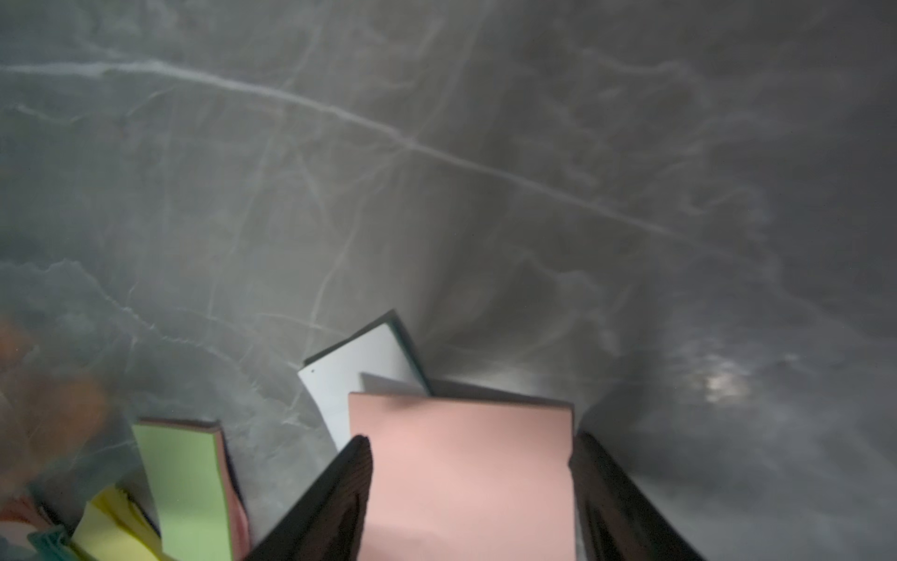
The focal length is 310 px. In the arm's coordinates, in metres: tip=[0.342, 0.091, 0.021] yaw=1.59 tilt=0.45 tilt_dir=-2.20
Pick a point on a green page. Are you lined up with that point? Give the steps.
Green page: at (179, 452)
Where the gripper would land: (475, 431)
Offset right in the picture ≈ -0.167 m
Offset up in the picture ≈ -0.054 m
Picture right, in the arm's axes = (cos(yaw), sin(yaw)) = (cos(1.59), sin(1.59)) = (-0.019, 1.000)
Picture up, in the arm's axes = (-sin(yaw), cos(yaw)) = (-1.000, -0.019)
Move = offset right × picture right + offset up × picture up = -0.167 × (-0.019, 1.000) + (-0.054) × (-1.000, -0.019) = (0.057, -0.166) m
New position = tip + move = (0.342, 0.091) + (0.057, -0.166) = (0.399, -0.075) m
Length of the move = √(0.057² + (-0.166)²) = 0.176 m
Lined up (within 0.02 m)? 0.176 ≥ 0.02, so no
